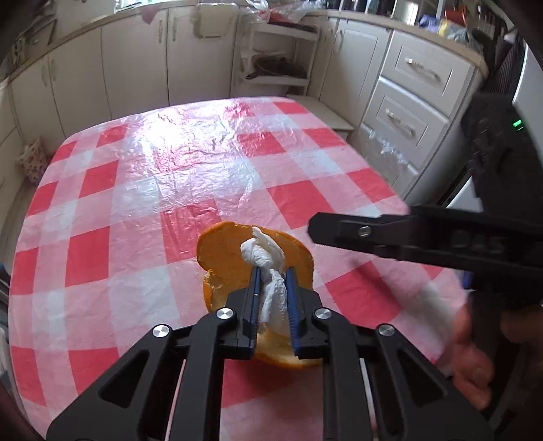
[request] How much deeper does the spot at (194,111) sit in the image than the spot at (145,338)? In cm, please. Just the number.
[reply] 25.0
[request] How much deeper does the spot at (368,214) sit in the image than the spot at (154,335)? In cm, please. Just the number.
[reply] 15.0
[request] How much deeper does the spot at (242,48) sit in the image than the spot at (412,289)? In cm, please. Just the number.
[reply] 62.9
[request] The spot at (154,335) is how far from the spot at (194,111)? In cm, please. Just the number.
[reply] 35.0
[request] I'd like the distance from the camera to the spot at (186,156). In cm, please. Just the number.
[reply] 23.0
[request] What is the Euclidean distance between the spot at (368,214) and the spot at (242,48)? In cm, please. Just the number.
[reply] 106.9
